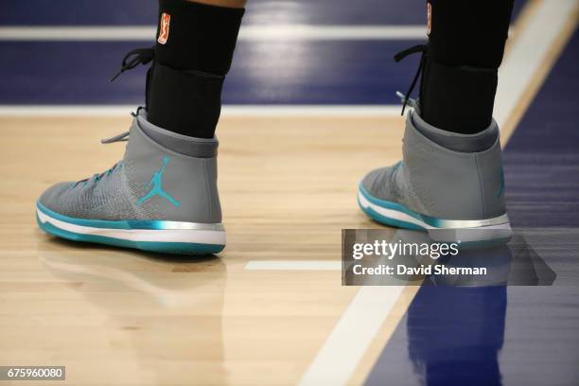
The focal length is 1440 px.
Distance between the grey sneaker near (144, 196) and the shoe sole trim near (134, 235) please approx. 6 centimetres
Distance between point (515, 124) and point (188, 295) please approx. 118 centimetres
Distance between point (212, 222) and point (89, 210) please approx. 22 centimetres
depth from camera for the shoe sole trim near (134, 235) approx. 233 centimetres
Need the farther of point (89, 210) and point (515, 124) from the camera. point (515, 124)
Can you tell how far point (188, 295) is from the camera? approx. 217 centimetres
